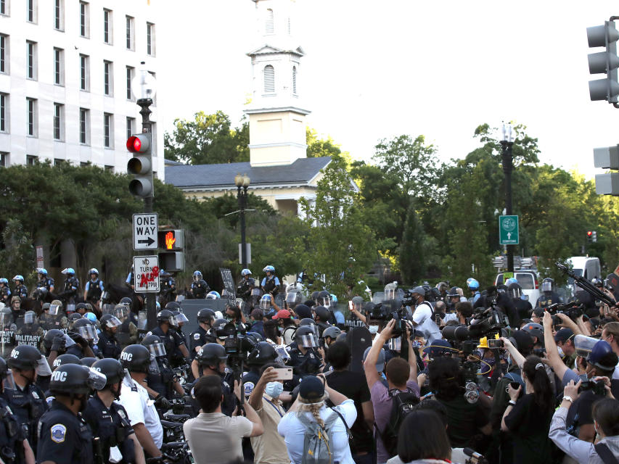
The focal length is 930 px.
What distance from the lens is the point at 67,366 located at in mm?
6209

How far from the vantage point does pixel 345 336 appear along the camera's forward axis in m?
9.56

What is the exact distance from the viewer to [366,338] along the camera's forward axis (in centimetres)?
925

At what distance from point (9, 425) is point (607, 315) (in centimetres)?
829

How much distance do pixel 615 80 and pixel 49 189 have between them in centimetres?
4164

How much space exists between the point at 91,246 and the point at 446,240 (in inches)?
1242

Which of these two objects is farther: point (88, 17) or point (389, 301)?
point (88, 17)

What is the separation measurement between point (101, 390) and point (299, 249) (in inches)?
892

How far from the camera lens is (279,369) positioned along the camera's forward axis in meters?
6.61

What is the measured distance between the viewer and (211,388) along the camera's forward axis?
6.41 metres

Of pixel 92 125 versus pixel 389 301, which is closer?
pixel 389 301

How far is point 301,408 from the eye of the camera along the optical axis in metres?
6.33

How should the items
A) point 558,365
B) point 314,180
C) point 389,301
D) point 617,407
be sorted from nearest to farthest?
1. point 617,407
2. point 558,365
3. point 389,301
4. point 314,180

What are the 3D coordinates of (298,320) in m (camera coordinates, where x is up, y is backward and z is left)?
(-1.42, -14.99, 0.17)

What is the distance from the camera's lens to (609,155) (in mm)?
12692

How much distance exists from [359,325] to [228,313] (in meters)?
3.23

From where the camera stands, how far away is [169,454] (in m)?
7.71

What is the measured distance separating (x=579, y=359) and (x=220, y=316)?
8.49 meters

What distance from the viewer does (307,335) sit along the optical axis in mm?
10493

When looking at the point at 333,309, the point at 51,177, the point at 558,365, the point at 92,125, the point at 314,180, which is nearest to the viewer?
the point at 558,365

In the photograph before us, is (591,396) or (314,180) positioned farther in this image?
(314,180)

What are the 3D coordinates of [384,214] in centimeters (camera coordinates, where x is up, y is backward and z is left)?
(123, -6464, -518)

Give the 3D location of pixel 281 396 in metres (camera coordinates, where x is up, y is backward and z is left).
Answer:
(-1.29, -7.33, 0.22)
